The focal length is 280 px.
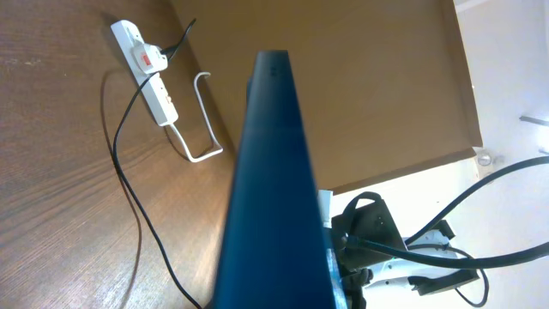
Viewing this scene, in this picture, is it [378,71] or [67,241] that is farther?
[378,71]

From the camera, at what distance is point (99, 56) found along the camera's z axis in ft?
1.487

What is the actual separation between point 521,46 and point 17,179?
3.423 meters

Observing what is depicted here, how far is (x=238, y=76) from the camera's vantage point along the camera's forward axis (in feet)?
3.103

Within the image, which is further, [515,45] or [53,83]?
[515,45]

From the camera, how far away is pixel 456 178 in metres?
2.840

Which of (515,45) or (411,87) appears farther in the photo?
(515,45)

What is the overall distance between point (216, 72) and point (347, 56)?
43.9 centimetres

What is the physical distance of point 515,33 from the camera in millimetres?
2423

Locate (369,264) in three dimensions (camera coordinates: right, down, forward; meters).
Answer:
(0.091, 0.105, 0.266)

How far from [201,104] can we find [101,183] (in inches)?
19.67

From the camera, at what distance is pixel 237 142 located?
3.307 feet

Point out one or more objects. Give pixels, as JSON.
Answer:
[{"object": "phone", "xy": [270, 180]}]

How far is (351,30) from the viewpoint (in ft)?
2.874

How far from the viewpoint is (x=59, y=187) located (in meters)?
0.308

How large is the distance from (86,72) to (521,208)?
12.417ft

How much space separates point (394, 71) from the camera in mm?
898

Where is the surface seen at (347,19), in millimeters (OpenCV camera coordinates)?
(228, -425, 868)
